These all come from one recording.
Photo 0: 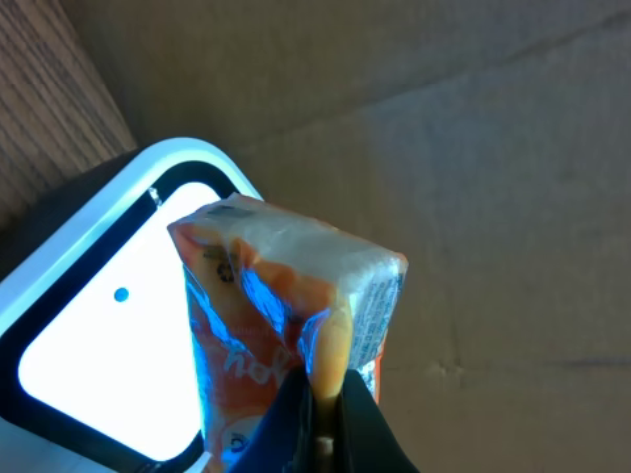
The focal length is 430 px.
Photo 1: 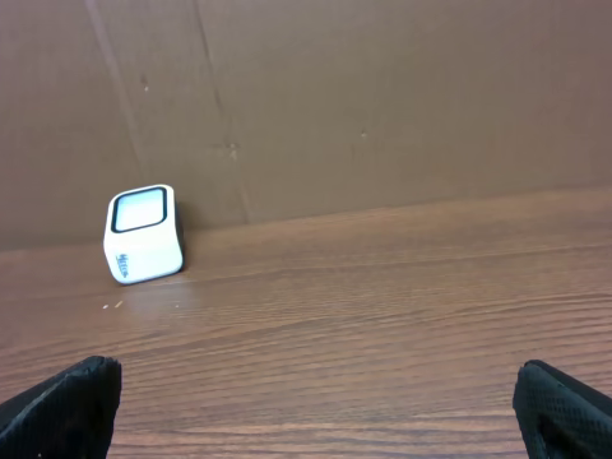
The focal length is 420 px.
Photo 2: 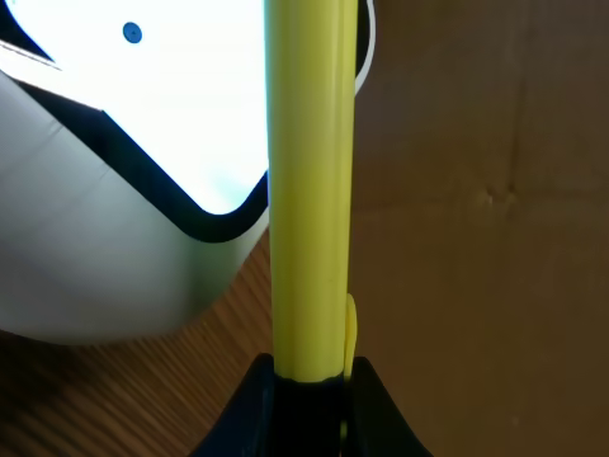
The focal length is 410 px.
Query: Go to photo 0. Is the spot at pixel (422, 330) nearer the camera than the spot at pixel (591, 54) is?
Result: no
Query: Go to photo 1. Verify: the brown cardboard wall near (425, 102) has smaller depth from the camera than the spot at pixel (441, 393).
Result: no
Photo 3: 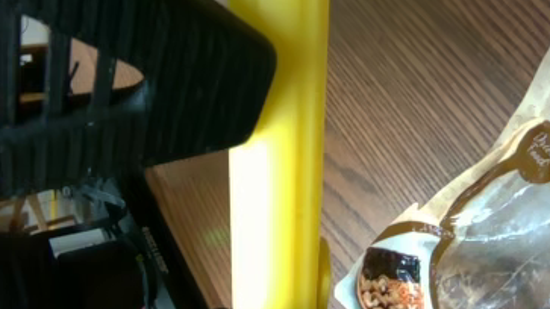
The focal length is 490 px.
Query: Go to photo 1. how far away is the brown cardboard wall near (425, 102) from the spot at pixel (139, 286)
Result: 45 cm
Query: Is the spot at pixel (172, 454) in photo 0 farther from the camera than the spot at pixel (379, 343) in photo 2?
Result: no
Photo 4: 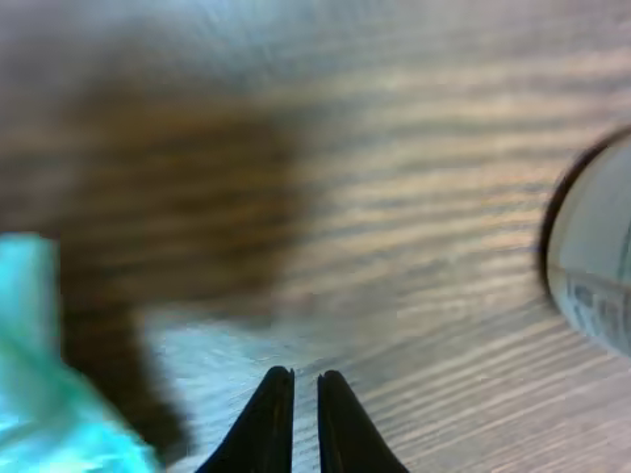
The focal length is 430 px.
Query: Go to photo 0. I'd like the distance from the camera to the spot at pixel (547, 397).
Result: 21 cm
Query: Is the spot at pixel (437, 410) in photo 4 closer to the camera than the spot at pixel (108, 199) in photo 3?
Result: yes
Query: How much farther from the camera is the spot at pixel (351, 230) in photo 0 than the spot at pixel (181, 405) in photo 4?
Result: 9 cm
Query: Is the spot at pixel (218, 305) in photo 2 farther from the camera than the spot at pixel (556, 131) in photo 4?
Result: yes
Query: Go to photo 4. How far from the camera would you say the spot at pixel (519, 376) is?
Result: 14 cm
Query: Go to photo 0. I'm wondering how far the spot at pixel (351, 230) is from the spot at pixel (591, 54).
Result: 12 cm
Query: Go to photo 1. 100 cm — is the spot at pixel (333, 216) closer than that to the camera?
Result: yes
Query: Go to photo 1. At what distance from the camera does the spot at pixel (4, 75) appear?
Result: 60 cm
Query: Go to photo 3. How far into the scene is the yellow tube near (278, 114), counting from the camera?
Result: 7 cm
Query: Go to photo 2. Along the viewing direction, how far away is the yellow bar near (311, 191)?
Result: 6 cm
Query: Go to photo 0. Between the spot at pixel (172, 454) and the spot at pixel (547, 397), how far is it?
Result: 18 cm
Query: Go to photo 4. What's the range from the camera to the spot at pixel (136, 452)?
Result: 11 cm
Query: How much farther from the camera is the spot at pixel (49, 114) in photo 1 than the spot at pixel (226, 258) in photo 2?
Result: 52 cm
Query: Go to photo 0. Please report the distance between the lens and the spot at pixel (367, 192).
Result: 19 cm
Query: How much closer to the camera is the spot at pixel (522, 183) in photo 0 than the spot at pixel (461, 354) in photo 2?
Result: 10 cm
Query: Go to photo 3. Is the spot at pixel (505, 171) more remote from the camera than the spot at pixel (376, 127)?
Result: no
